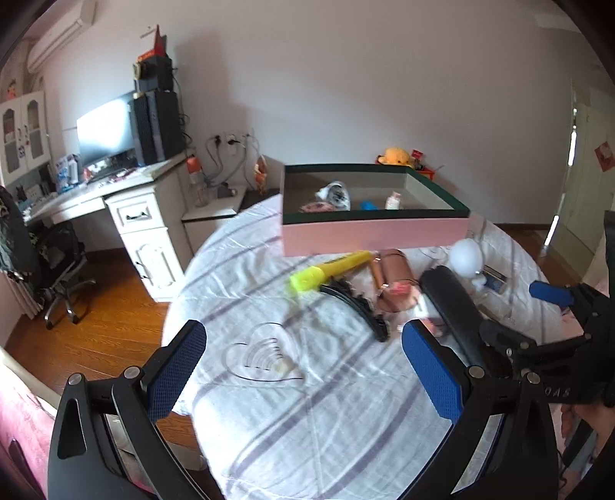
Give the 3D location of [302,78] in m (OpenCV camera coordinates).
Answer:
(0.002, -0.978, 1.067)

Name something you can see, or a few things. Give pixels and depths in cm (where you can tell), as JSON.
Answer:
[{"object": "white desk", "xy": [127, 207], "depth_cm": 83.9}, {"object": "office chair", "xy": [57, 262]}, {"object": "clear heart-shaped clip", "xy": [261, 359]}, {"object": "black hair clip", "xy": [357, 303], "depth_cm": 22.4}, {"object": "copper-pink case", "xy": [393, 280], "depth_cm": 20.9}, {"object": "yellow highlighter", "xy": [327, 271], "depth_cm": 26.1}]

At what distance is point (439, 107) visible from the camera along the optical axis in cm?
115.6

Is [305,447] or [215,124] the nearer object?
[305,447]

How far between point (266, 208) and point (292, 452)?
384mm

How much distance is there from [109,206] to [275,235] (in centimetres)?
99.4

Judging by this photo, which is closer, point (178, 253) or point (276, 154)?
point (178, 253)

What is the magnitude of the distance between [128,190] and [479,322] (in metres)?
1.184

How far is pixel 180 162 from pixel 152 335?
0.927 meters

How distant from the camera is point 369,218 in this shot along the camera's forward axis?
28.6cm

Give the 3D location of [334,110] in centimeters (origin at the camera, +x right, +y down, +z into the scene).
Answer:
(18.9, -82.7, 118.3)

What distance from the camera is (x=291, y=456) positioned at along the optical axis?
117 mm

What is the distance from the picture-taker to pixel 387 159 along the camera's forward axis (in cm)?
122.0

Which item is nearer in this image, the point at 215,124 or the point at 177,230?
the point at 177,230

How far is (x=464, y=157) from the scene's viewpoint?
4.432ft

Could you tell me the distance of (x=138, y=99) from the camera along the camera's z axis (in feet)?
2.404

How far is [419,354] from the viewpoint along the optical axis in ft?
0.283

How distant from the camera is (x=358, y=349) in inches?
7.43
